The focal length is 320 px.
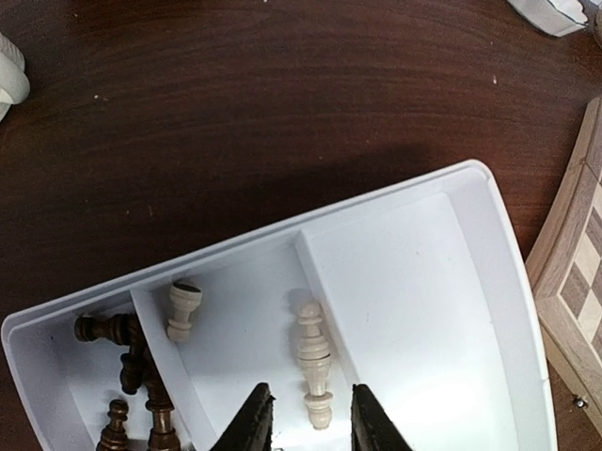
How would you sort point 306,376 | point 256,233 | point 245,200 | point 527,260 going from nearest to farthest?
point 256,233 → point 306,376 → point 245,200 → point 527,260

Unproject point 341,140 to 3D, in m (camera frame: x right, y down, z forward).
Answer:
(0.019, -0.057, 0.184)

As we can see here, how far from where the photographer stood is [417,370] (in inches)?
6.42

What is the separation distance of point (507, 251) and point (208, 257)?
0.15 metres

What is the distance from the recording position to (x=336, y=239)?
0.17 meters

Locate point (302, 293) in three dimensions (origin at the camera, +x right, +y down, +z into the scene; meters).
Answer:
(-0.004, 0.030, 0.162)

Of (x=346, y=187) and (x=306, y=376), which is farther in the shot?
(x=346, y=187)

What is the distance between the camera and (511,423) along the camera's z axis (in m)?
0.16

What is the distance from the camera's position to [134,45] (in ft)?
0.58

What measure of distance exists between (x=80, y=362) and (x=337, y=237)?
163mm

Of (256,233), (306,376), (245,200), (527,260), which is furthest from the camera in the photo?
(527,260)

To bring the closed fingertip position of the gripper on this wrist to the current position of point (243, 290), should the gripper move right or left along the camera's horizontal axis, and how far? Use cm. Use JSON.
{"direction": "left", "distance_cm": 3.5}

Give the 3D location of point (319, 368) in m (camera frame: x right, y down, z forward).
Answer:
(0.005, 0.066, 0.146)

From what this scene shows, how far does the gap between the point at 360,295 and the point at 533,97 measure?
9.79 inches

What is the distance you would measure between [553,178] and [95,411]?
14.44 inches

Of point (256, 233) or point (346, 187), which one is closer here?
point (256, 233)

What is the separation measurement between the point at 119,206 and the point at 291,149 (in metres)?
0.10

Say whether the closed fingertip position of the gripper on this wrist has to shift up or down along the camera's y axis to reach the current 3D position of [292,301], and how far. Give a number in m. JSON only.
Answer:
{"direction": "up", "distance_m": 0.019}

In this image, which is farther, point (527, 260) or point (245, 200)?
point (527, 260)

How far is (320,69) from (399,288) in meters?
0.15

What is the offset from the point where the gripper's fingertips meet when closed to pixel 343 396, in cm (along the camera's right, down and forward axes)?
(1.7, 3.4, 6.2)

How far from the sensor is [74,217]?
0.15m

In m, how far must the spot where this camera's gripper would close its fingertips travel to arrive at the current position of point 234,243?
0.07

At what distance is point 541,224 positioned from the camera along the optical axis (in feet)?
0.65

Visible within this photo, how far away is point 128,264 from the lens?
0.505ft

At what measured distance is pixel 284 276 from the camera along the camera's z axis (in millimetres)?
161

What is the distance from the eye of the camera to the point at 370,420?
2.74 inches
